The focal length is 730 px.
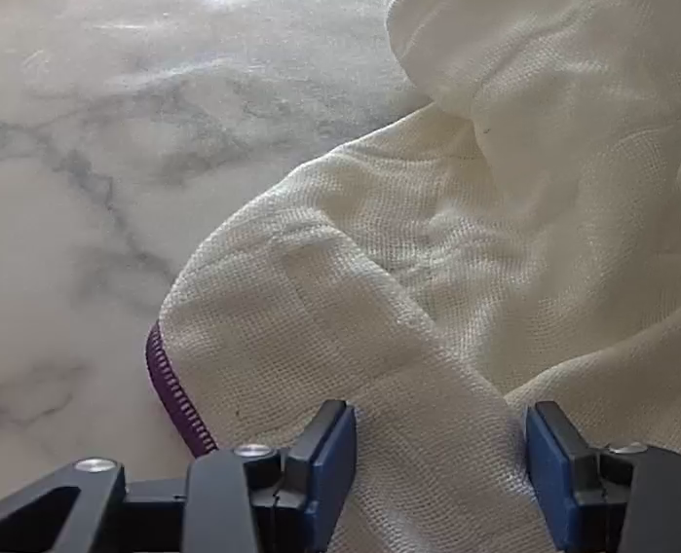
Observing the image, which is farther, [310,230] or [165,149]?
[165,149]

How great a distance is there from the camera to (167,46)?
0.983ft

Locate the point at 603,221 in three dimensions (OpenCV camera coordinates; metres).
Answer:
(0.071, -0.015, 0.188)

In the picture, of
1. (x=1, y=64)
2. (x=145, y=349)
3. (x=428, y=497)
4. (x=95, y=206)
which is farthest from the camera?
(x=1, y=64)

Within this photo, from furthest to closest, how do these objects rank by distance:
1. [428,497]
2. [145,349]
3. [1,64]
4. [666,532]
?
[1,64], [145,349], [428,497], [666,532]

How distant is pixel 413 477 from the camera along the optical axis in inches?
6.31

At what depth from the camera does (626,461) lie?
0.313 ft

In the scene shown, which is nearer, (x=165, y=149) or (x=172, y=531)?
(x=172, y=531)

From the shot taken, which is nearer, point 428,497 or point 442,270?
point 428,497

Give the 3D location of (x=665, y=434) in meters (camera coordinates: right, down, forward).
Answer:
(0.079, 0.040, 0.162)

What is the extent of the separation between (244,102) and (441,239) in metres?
0.11

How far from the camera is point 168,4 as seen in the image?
1.071 ft

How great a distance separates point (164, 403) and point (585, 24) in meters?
0.17

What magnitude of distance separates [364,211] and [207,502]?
0.457 feet

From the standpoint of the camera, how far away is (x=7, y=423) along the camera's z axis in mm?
176

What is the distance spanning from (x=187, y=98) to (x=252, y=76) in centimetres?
2.9

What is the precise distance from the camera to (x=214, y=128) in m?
0.26

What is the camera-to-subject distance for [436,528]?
0.496 ft

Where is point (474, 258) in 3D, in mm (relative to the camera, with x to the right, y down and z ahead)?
(38, -5, 205)

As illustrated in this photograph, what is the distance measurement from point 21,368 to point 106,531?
123 millimetres

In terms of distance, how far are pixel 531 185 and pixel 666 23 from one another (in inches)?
2.73

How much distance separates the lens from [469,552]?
146mm

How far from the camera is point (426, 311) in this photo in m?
0.19
